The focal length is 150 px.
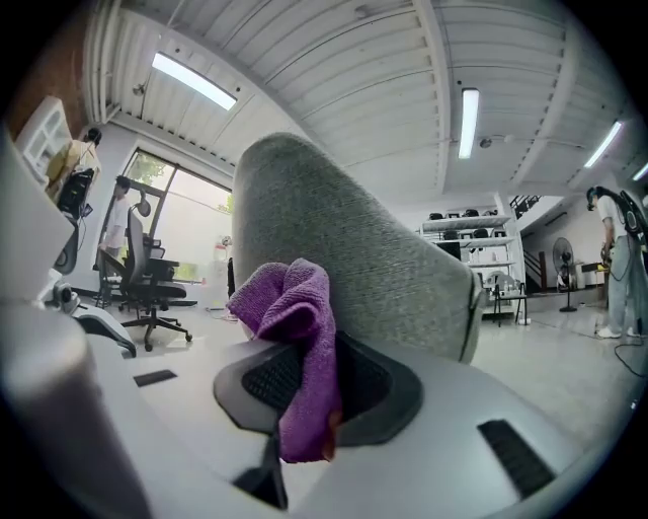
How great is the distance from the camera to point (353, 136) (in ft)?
7.064

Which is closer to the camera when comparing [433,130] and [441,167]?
[433,130]

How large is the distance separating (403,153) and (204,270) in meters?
4.641

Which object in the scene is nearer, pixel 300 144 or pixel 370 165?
pixel 300 144

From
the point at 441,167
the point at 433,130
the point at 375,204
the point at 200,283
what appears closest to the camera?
the point at 375,204

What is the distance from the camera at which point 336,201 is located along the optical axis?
13.1 cm

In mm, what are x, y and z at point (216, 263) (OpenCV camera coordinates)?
(-1918, 112, 2410)

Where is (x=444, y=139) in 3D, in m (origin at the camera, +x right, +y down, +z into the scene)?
(1.878, -1.820, 1.647)

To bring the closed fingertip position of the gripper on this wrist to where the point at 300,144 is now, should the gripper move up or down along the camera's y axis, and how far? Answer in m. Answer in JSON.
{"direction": "up", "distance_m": 0.168}

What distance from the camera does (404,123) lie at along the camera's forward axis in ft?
5.695

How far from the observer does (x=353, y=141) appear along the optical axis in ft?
7.399

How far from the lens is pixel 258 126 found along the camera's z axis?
76.66 inches

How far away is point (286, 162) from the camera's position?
14.3cm

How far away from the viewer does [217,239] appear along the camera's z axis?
2529 mm

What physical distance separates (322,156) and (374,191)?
13.413ft

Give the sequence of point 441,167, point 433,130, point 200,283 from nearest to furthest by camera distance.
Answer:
point 433,130 < point 441,167 < point 200,283

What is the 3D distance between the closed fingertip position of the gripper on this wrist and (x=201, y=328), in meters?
2.064

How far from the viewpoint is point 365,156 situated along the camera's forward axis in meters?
2.583

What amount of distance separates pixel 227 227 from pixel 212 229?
1.222 feet

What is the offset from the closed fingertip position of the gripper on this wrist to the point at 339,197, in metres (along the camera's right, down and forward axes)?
(0.021, -0.106, 0.024)

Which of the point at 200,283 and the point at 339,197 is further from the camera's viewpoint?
the point at 200,283

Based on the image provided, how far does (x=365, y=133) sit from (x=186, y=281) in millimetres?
4272

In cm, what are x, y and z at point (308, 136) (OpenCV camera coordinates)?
(-23.9, -186.7, 201.5)

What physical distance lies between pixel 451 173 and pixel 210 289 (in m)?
5.315

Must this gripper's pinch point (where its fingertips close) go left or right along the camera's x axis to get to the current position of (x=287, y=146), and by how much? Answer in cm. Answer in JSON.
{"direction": "left", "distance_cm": 3.2}

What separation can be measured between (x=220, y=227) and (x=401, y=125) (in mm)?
4084

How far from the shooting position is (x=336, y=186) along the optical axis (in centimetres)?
13.1
